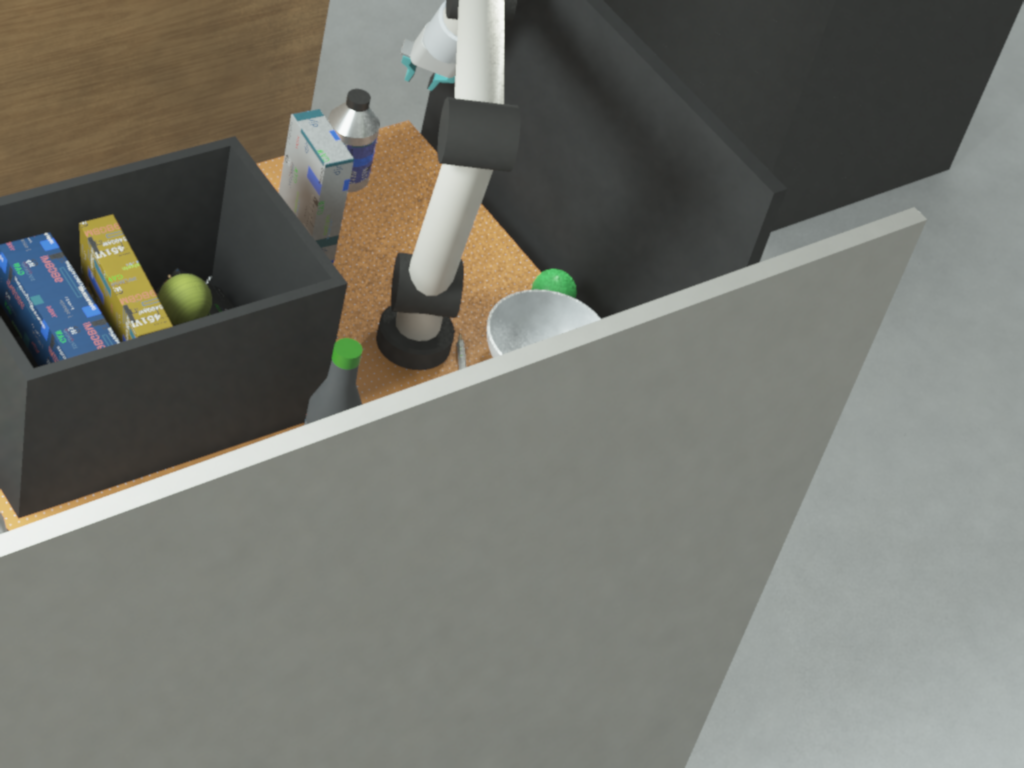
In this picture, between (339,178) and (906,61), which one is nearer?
(339,178)

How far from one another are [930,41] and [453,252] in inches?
73.28

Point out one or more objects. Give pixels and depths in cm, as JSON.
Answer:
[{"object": "box", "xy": [49, 301], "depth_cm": 245.3}]

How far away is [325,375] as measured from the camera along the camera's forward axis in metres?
2.60

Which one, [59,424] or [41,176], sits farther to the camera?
[41,176]

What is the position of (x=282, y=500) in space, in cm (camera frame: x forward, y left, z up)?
(196.6, 19.8, -10.1)

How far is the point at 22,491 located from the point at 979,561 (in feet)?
6.35

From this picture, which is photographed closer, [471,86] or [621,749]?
[471,86]

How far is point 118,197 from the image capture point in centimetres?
257.3

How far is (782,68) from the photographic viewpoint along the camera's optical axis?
406.0cm

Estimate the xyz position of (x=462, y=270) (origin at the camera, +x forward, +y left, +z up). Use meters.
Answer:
(2.673, 0.058, 0.133)

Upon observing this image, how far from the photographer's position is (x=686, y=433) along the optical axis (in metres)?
2.32

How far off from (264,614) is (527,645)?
450 mm

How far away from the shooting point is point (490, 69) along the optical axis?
8.174 feet

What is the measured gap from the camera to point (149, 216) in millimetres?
2625

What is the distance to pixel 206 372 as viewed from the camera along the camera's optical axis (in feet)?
8.10

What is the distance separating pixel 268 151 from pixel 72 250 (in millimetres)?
752

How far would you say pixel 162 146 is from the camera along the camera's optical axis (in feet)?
10.39
